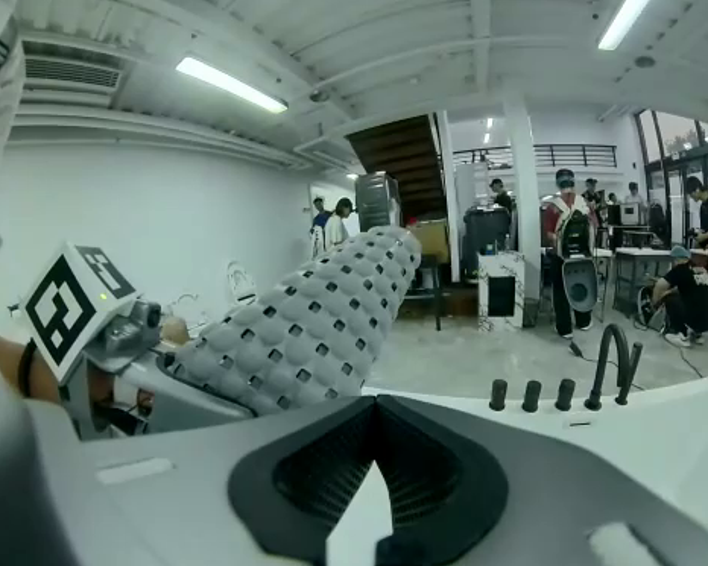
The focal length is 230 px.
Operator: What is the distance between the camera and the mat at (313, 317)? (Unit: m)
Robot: 0.19 m
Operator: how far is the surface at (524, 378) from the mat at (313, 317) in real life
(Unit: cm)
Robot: 180 cm
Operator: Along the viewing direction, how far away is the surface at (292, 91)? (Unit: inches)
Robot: 82 in
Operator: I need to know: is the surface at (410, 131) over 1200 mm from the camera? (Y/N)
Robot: Y
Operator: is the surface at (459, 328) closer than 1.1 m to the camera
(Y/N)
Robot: N
